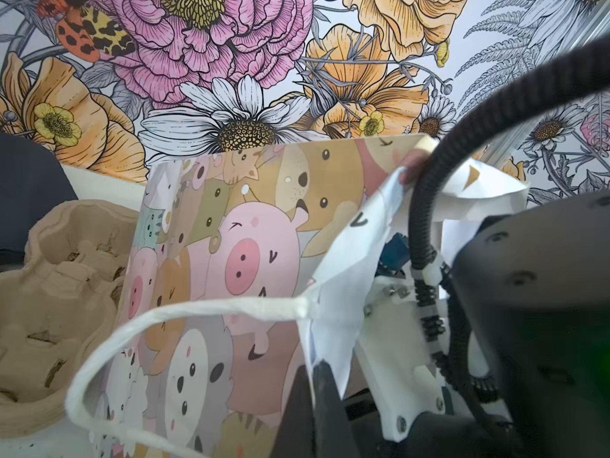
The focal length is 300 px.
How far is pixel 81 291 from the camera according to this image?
0.28m

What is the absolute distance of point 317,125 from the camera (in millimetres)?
574

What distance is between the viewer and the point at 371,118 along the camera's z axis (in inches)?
23.43

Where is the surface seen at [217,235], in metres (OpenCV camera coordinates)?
(-0.052, 0.003, 0.182)

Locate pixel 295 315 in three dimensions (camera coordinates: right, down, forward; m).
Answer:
(-0.003, 0.026, 0.098)

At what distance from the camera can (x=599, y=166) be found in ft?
1.82

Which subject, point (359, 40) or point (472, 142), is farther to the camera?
point (359, 40)

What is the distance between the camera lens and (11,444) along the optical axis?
23.2cm

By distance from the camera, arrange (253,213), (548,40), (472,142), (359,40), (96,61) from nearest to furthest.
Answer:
(472,142) < (253,213) < (96,61) < (359,40) < (548,40)

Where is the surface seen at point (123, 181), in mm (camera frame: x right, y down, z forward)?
(-301, -75, 505)

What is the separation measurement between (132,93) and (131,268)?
1.120 ft

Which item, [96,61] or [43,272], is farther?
[96,61]

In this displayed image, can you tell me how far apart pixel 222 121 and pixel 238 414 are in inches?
18.84

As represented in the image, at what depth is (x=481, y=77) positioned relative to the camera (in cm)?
60.7

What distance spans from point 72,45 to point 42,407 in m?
0.43

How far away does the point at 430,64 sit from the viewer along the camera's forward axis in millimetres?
562

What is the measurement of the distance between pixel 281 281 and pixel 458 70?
0.64 m

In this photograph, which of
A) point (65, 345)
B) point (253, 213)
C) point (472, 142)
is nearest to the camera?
point (472, 142)

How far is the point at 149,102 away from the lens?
1.574 feet

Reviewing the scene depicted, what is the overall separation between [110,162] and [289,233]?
506 millimetres

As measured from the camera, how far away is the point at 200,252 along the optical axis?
19.0cm
